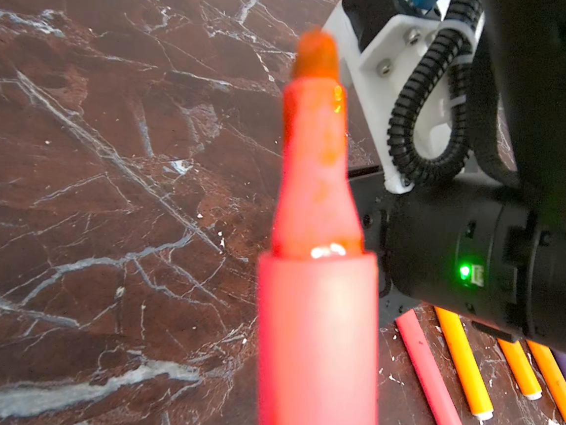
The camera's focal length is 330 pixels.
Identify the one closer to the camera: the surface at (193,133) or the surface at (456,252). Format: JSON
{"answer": "surface at (456,252)"}
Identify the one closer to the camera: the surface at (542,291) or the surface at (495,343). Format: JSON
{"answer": "surface at (542,291)"}
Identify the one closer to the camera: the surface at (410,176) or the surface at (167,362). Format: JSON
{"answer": "surface at (410,176)"}
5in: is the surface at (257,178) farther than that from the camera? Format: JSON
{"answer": true}
